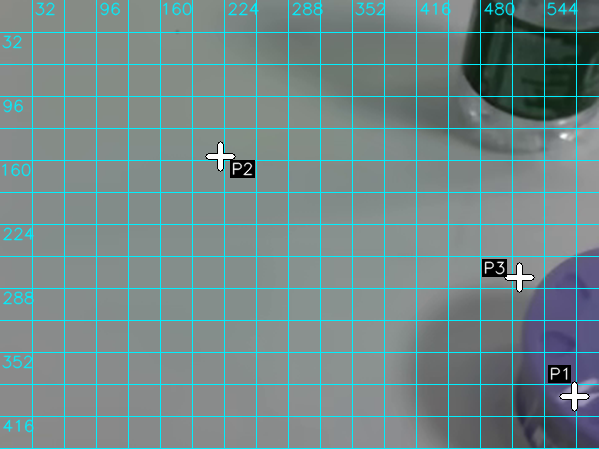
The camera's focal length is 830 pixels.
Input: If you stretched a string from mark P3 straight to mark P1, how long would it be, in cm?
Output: 9.5
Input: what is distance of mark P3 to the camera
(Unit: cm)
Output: 39.8
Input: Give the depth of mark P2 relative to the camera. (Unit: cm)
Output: 43.4
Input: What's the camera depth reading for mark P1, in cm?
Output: 31.0
